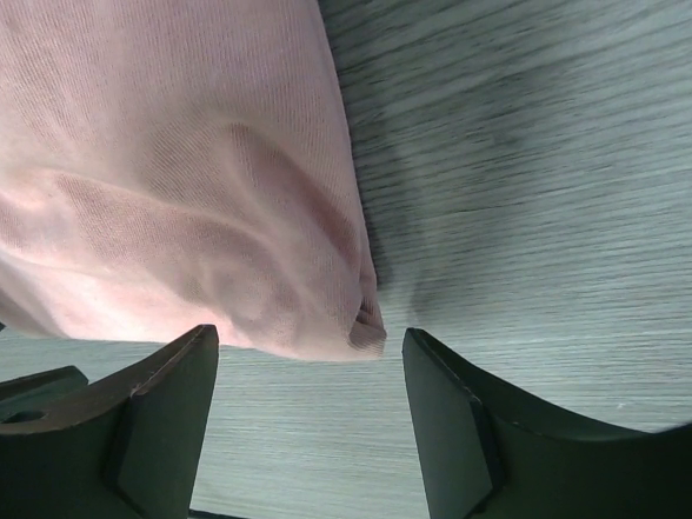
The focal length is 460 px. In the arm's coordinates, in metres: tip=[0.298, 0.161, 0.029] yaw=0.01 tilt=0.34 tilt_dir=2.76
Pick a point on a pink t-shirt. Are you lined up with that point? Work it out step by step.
Pink t-shirt: pixel (151, 177)
Going straight down, the gripper lands at: (308, 337)
Error right in the picture ~ -0.035 m
Error up in the picture ~ 0.059 m
Picture right, in the arm's axes = (cos(yaw), sin(yaw)) = (cos(0.01), sin(0.01)) = (1.000, 0.010)
Picture up, in the arm's axes = (-sin(yaw), cos(yaw)) = (-0.010, 1.000)
Move = error right * picture right + error up * picture up = -0.035 * (1.000, 0.010) + 0.059 * (-0.010, 1.000) = (-0.036, 0.059) m
Target = tip + move = (0.298, 0.161) + (-0.036, 0.059) = (0.262, 0.220) m
Distance to move = sqrt((-0.036)**2 + 0.059**2) = 0.069 m
Lined up (within 0.02 m)? 0.069 >= 0.02, so no
